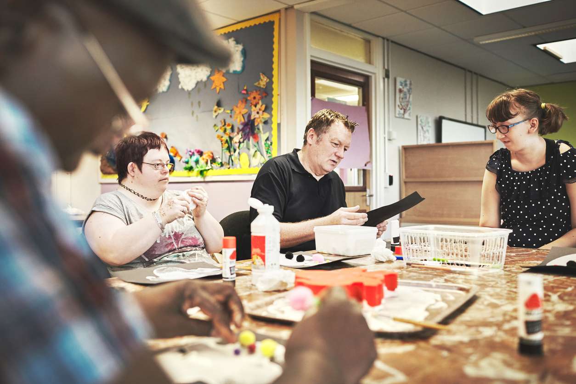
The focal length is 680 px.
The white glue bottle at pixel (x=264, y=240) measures 0.2 feet across.
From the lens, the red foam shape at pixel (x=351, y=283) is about 4.8 feet away.
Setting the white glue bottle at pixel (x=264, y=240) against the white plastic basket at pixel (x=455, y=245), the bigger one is the white plastic basket.
